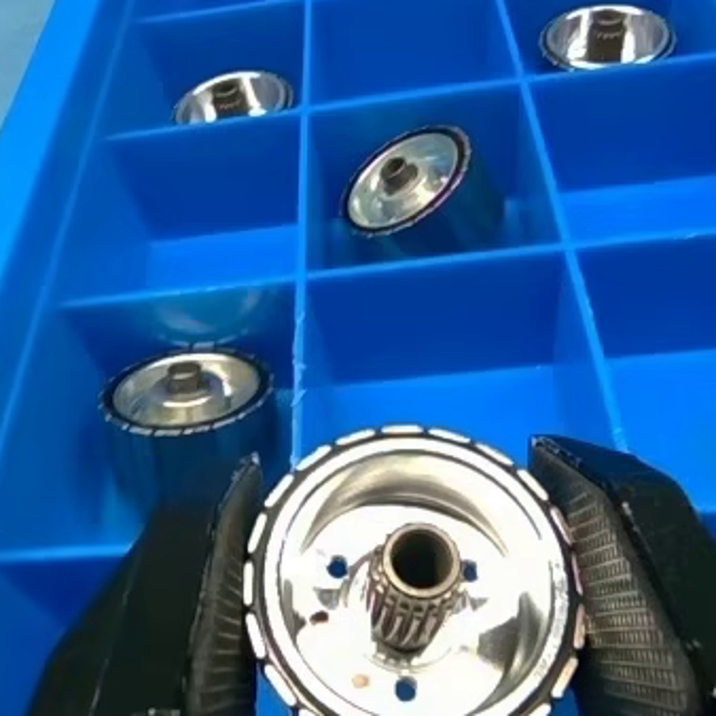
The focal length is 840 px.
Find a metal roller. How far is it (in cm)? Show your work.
Pixel: (416, 617)
Opposite edges: (246, 628), (572, 569)
Size in pixels = √((572 − 246)² + (628 − 569)²) = 331 px
Real size ≈ 3.5 cm
Depth = focal length × real size / size in pixels = 840 × 3.5 / 331 = 8.9 cm
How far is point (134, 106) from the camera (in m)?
0.217
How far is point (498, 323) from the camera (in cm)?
17.0
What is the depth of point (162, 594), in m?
0.074
